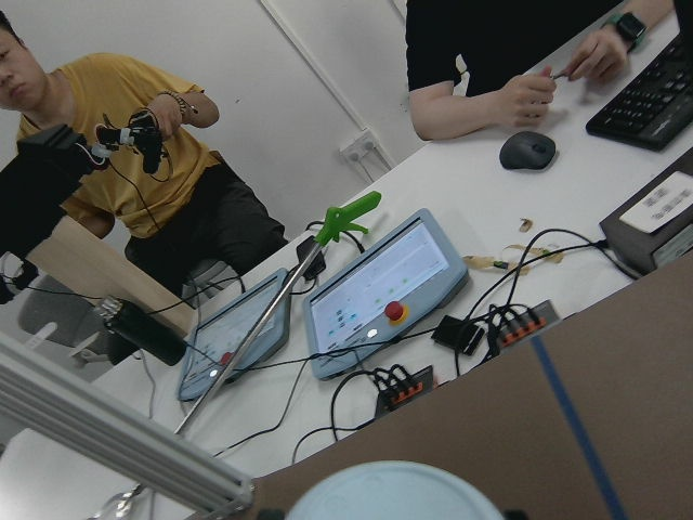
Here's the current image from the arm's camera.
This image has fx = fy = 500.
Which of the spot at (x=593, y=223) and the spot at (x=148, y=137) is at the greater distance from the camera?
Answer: the spot at (x=148, y=137)
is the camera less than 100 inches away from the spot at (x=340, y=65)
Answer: yes
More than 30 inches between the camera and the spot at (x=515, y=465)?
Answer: no
